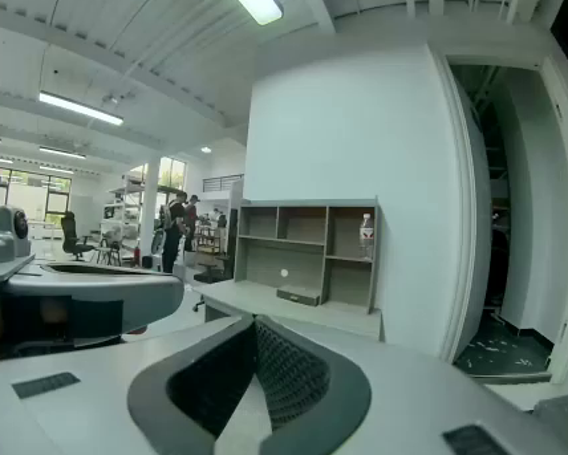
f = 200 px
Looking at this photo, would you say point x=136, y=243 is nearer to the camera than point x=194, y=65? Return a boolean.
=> False
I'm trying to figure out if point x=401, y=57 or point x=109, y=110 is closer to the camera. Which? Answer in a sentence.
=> The closer one is point x=401, y=57.
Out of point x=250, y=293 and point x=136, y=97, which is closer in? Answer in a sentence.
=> The closer one is point x=250, y=293.
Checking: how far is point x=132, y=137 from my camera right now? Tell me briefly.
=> Looks like 3.05 m.
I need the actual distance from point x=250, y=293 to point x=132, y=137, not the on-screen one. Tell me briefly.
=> 3.98 m
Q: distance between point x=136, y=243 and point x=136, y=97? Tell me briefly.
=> 3.26 m
